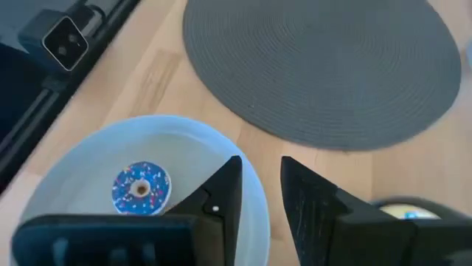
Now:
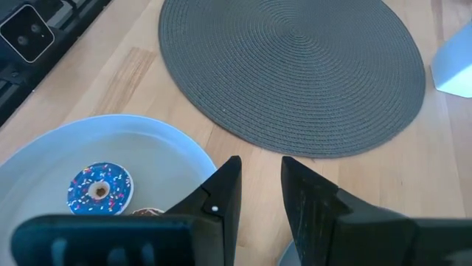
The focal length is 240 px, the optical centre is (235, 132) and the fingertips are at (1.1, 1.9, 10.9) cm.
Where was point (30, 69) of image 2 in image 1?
[69, 76]
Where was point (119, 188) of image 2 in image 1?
[159, 186]
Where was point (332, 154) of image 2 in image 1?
[365, 146]
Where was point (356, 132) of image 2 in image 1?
[389, 123]
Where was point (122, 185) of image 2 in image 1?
[161, 183]
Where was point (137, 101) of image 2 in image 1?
[168, 101]
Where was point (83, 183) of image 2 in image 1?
[126, 182]
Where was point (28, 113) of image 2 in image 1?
[69, 118]
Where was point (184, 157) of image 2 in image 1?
[216, 153]
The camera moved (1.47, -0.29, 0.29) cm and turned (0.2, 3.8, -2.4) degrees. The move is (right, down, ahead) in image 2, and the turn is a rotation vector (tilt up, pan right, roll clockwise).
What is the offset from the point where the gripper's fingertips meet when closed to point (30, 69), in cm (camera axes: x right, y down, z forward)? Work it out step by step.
In image 1: (69, 76)
Lens distortion: small
Corrected for the turn = (69, 76) rotated by (-0.2, -3.8, 2.4) degrees = (47, 67)
Shift in x = 47 - 30 = 17 px
Pixels from centre = 47 - 235 = -188 px
Depth = (focal length × move right - pixels from centre × move ahead) / shift = (240 × 1.47 - (-188) × 0.29) / 17 = (352.8 - (-54.52)) / 17 = 407.32 / 17 = 24.0 cm
Right of the camera ≈ -20.8 cm
Down from the camera ≈ -6.5 cm
From the fingertips = (right, down, depth) - fingertips = (-20.8, -6.5, 24.0) - (1.1, 1.9, 10.9) = (-21.9, -8.4, 13.1) cm
Between the fingers? no
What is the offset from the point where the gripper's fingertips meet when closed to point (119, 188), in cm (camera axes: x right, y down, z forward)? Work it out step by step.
In image 1: (159, 186)
Lens distortion: small
Corrected for the turn = (159, 186) rotated by (-0.2, -3.8, 2.4) degrees = (139, 185)
Shift in x = 139 - 119 = 20 px
Pixels from centre = 139 - 235 = -96 px
Depth = (focal length × move right - pixels from centre × move ahead) / shift = (240 × 1.47 - (-96) × 0.29) / 20 = (352.8 - (-27.84)) / 20 = 380.64 / 20 = 19.0 cm
Right of the camera = (x - centre x) × depth / focal length = (119 - 235) × 19.0 / 240 = -9.2 cm
Down from the camera = (y - centre y) × depth / focal length = (188 - 132) × 19.0 / 240 = 4.4 cm
From the fingertips = (right, down, depth) - fingertips = (-9.2, 4.4, 19.0) - (1.1, 1.9, 10.9) = (-10.3, 2.5, 8.1) cm
Between the fingers? no
